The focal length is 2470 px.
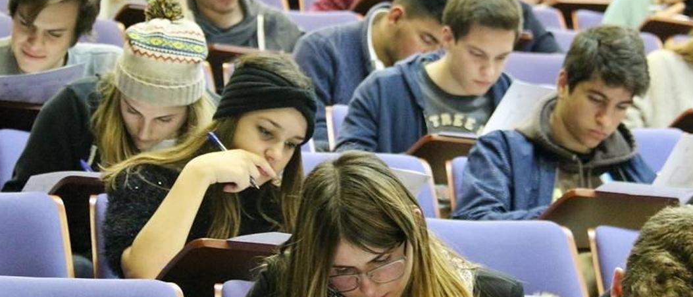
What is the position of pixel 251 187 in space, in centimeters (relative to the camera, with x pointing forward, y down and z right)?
(498, 8, -19)

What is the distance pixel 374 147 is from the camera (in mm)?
6837

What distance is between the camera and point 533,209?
5.96m

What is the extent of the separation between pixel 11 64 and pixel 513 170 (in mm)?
1419

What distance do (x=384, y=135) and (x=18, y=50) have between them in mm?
1092

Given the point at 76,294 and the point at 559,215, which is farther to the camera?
the point at 559,215

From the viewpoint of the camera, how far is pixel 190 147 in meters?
5.07

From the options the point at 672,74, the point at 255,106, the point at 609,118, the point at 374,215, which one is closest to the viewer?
the point at 374,215

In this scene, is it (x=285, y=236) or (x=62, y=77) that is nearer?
(x=285, y=236)

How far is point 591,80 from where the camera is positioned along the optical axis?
19.8ft

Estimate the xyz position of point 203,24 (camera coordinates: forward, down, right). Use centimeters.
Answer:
(836, -42, -49)

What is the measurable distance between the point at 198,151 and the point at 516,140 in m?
1.26

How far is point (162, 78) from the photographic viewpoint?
5.50 meters

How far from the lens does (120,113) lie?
18.4 ft

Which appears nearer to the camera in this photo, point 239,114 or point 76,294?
point 76,294

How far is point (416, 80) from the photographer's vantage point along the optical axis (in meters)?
7.02

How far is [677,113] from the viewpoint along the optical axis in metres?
8.03

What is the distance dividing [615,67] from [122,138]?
4.10ft

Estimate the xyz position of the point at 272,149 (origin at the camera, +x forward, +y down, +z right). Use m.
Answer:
(4.96, 0.00, -0.15)

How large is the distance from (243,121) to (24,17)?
146 cm

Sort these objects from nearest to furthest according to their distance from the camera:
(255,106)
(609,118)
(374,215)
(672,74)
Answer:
(374,215)
(255,106)
(609,118)
(672,74)

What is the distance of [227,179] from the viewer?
4771 mm

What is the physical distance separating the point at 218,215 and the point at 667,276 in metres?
1.53
